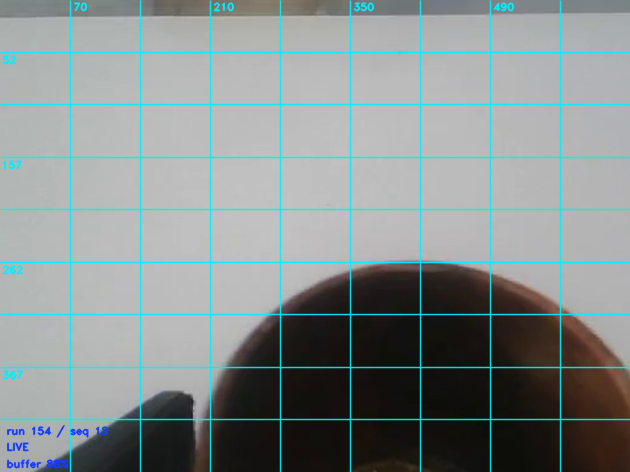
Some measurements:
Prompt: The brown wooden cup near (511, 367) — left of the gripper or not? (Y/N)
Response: N

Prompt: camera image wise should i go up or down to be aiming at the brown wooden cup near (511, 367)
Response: It's up.

